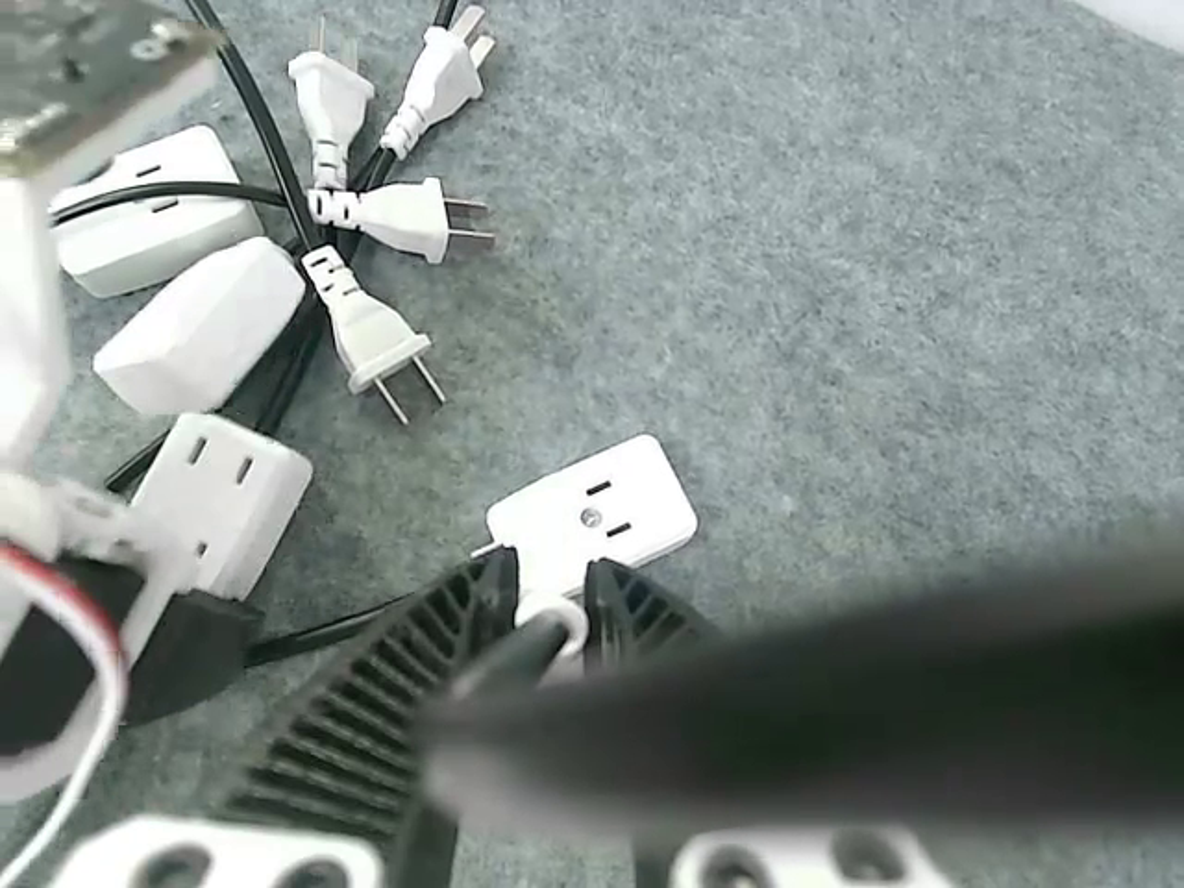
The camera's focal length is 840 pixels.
**Question:** Tell me the width of the white plug at (x=178, y=359) in the real world.
**Answer:** 1.1 inches

